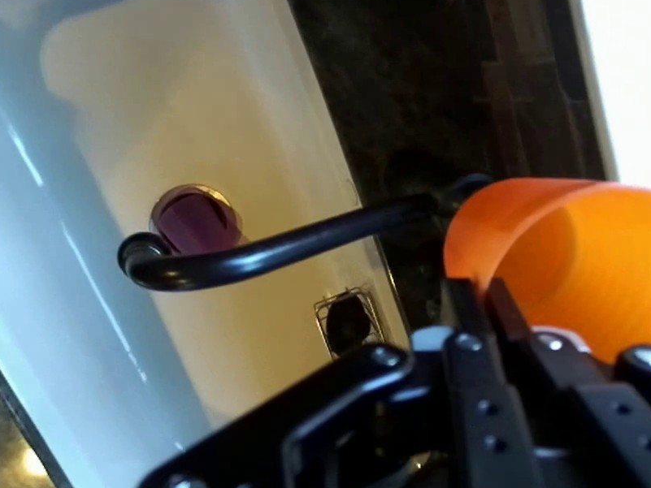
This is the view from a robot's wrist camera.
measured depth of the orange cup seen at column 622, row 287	20.7 cm
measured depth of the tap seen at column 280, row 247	37.5 cm
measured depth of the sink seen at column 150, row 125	79.0 cm
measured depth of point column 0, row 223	71.8 cm
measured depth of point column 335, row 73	59.5 cm
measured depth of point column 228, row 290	85.3 cm
